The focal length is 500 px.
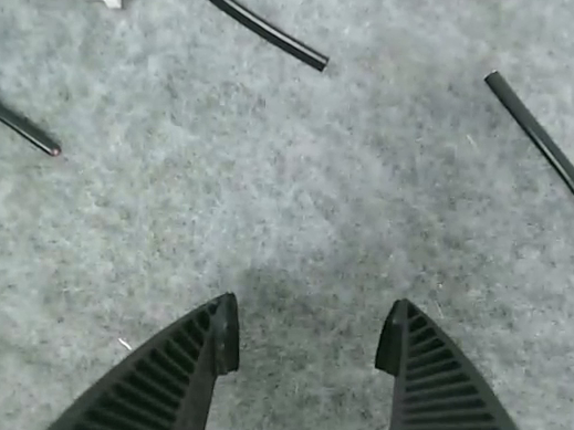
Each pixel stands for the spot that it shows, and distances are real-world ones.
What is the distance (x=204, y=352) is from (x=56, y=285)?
0.053 metres

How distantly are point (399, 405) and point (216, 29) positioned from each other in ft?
0.381

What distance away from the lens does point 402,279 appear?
6.08 inches

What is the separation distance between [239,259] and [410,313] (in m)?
0.051

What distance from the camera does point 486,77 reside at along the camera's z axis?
0.167 metres

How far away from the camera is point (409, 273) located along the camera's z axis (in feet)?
0.510

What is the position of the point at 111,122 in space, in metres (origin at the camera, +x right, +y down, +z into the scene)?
(-0.050, -0.026, 0.141)

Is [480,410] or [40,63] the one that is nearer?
[480,410]

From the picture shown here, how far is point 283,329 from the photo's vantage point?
145mm

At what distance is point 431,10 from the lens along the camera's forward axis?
0.168m

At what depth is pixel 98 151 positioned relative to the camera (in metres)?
0.140

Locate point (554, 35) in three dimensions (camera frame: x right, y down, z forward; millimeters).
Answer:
(93, -62, 177)

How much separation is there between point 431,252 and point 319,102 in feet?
0.193

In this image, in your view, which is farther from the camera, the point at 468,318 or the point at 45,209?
the point at 468,318

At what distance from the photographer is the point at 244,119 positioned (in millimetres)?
150

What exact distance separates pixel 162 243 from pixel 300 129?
0.176ft

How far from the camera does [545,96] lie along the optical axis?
0.174m

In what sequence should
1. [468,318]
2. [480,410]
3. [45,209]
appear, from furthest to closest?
1. [468,318]
2. [45,209]
3. [480,410]

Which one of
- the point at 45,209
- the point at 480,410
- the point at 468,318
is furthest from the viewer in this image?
the point at 468,318

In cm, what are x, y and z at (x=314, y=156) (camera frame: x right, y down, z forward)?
(0.8, -1.8, 15.3)

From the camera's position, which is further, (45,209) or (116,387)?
(45,209)

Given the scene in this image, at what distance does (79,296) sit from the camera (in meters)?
0.134

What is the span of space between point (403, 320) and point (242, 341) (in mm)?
48
